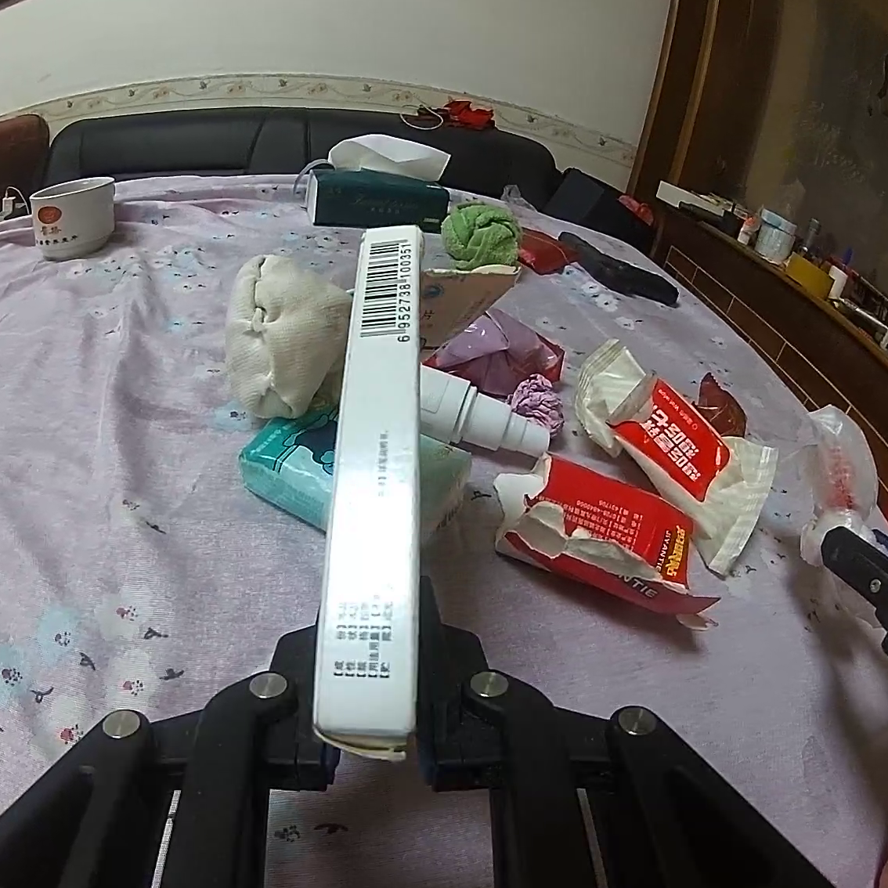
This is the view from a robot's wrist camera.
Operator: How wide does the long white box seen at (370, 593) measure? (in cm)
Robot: 1.4 cm
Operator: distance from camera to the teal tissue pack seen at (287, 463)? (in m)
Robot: 0.165 m
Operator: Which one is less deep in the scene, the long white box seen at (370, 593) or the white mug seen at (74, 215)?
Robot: The long white box
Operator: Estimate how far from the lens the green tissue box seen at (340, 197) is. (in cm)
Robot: 43.6 cm
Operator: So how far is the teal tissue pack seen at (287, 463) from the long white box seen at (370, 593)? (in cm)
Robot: 10.1 cm
